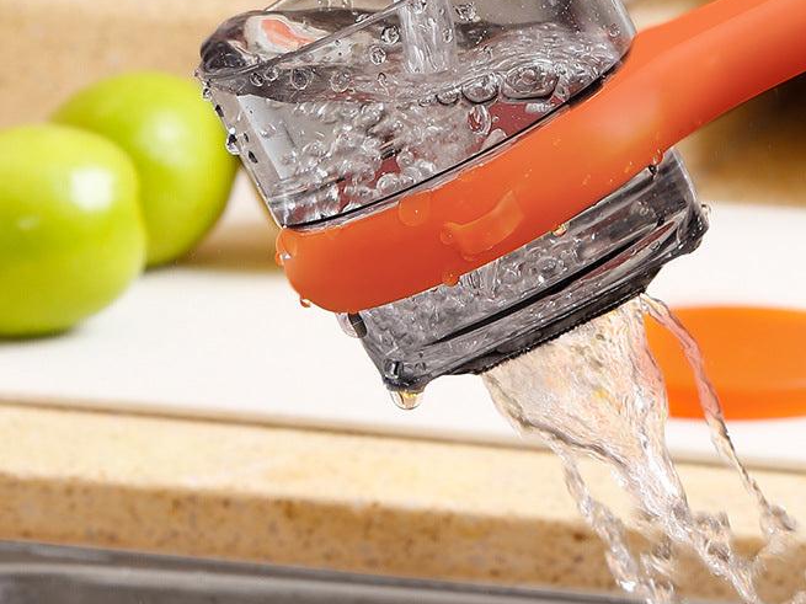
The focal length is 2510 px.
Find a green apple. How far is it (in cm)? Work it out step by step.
Location: (163, 153)
Opposite edges: (118, 74), (207, 231)
Apparent span = sqrt((207 - 118)^2 + (231 - 74)^2) = 180 px
Real span ≈ 5.0 cm
Depth = focal length * real span / apparent span = 2510 * 5.0 / 180 = 69.7 cm
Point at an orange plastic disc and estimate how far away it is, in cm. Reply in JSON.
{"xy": [774, 361], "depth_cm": 62.1}
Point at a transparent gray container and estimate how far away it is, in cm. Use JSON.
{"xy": [442, 111], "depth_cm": 44.7}
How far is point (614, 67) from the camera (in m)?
0.447
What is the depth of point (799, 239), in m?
0.720
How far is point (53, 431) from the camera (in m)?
0.596
